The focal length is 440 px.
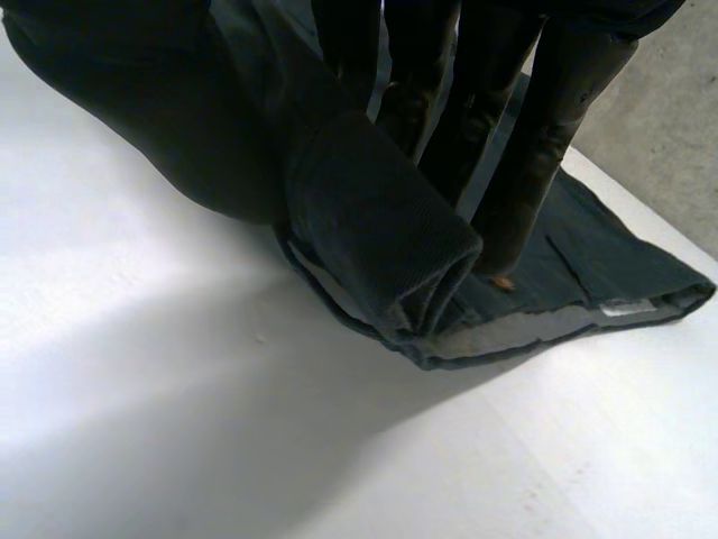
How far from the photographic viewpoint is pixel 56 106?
1.159ft

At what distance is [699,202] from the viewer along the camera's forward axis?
55.7 centimetres

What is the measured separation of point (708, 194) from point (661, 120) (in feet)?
0.365

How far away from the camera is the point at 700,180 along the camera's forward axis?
1.810ft

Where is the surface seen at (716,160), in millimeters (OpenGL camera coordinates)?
(444, 130, -538)

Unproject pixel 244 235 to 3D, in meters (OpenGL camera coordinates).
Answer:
(-0.086, 0.024, -0.342)

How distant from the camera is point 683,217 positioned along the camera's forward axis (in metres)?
0.571

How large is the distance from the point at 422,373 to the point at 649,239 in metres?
0.387

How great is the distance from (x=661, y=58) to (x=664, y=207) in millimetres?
188

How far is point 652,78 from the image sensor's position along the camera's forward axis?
1.860ft

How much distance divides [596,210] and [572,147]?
158 mm

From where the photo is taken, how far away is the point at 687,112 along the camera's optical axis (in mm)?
549

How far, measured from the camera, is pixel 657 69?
56.1 cm

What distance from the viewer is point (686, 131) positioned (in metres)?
0.554

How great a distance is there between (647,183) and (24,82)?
0.706 metres

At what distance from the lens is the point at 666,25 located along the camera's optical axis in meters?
0.548

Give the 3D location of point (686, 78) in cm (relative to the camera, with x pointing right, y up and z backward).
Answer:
(41.1, 23.3, -54.4)
